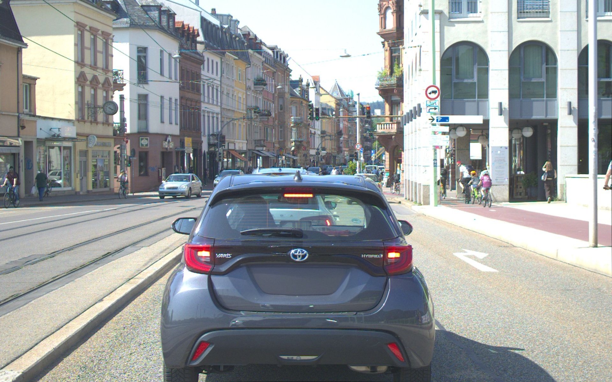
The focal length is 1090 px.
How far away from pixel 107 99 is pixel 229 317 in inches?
2627

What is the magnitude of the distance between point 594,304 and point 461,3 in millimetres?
34332

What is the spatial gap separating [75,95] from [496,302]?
57.4 metres

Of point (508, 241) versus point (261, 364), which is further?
point (508, 241)

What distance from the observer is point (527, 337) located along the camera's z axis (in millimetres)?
10111

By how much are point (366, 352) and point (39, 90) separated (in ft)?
186

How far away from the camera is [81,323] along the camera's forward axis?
10.0 meters

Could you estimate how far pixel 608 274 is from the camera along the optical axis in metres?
16.4

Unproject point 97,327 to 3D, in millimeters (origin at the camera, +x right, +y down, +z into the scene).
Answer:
(-1905, 1287, 10058)

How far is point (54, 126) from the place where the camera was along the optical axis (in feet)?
204

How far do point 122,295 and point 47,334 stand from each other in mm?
2812

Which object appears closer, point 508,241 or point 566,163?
point 508,241

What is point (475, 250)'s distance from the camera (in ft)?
70.1

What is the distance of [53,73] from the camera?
2658 inches

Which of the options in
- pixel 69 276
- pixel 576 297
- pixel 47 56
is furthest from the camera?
pixel 47 56

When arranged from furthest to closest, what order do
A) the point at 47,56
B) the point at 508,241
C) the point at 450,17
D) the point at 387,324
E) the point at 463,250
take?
the point at 47,56, the point at 450,17, the point at 508,241, the point at 463,250, the point at 387,324

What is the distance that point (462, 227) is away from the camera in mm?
29615

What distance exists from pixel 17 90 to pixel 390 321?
52.9 meters

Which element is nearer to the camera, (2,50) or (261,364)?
(261,364)

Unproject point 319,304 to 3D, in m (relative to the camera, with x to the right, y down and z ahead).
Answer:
(0.10, 0.71, 6.66)

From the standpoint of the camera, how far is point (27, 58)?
5822 centimetres

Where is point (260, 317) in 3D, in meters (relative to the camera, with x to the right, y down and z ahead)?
(-0.26, 0.79, 6.69)

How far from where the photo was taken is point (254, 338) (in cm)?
662
